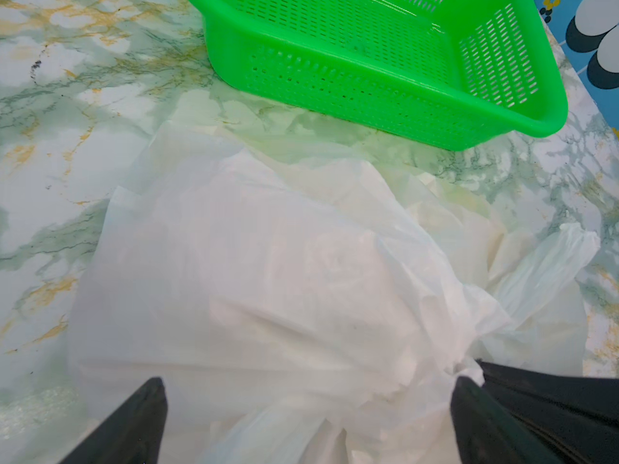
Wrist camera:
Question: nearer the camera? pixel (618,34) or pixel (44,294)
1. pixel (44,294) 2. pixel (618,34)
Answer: 1. pixel (44,294)

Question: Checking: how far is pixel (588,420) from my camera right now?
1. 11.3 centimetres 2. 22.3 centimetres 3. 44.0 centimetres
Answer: 1. 11.3 centimetres

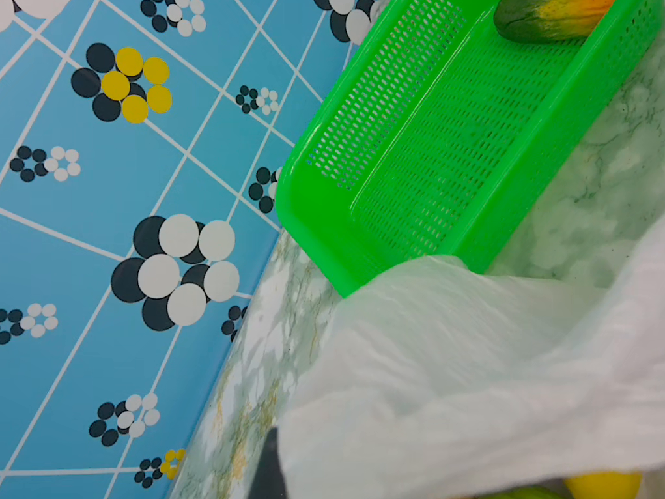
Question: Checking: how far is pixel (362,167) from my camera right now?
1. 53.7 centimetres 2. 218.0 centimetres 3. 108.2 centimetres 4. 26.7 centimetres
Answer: 1. 53.7 centimetres

